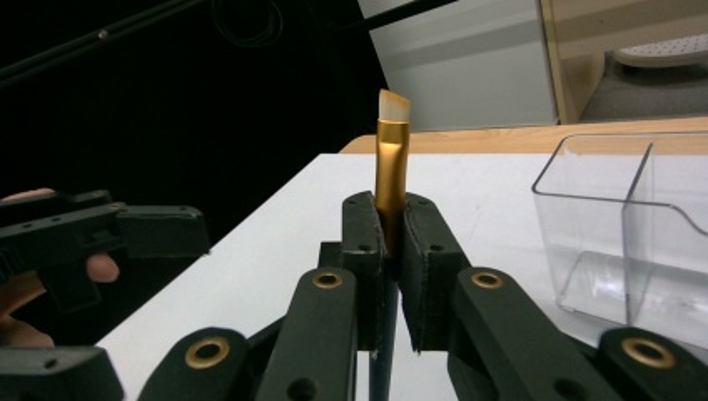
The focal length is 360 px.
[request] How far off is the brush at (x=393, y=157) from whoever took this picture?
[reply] 9.3 cm from the camera.
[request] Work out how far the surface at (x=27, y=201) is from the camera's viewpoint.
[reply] About 16.6 cm.
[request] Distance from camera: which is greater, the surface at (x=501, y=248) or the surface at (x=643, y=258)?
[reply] I'd go with the surface at (x=501, y=248).
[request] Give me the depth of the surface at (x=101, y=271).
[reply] Its depth is about 18.6 cm.
